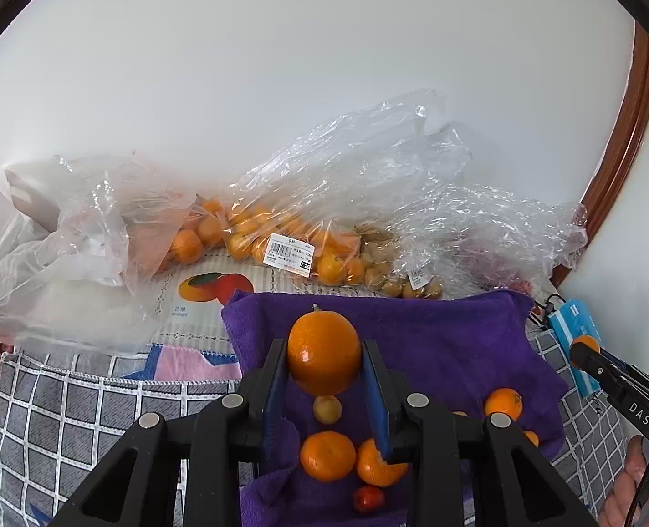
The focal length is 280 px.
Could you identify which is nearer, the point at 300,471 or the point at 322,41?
the point at 300,471

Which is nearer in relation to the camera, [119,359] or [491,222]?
[119,359]

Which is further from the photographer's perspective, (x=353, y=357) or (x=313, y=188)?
(x=313, y=188)

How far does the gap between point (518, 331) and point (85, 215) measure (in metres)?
0.463

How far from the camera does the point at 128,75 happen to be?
0.228 meters

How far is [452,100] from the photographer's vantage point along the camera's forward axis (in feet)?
1.001

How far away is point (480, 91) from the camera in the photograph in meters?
0.294

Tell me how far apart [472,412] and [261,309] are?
234mm

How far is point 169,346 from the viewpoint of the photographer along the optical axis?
0.732 ft

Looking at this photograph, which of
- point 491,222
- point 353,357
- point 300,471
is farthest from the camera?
point 491,222

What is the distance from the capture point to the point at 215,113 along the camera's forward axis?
0.951ft

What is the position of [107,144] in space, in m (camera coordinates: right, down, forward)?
(-0.301, -0.171, 0.277)

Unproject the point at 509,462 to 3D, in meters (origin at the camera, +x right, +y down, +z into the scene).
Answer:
(0.044, 0.046, 0.042)

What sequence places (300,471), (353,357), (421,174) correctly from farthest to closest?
(421,174) > (300,471) > (353,357)

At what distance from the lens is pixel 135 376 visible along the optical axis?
190 millimetres

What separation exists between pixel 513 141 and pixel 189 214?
1.601 ft

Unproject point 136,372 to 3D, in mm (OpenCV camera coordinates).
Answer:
(-167, 95, 193)

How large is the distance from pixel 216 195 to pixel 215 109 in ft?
0.367

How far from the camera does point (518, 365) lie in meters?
0.273

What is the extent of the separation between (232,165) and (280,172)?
9.5 centimetres

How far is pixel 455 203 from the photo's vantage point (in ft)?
0.969

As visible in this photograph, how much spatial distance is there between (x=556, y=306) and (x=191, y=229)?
630 millimetres

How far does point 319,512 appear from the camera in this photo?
143 mm
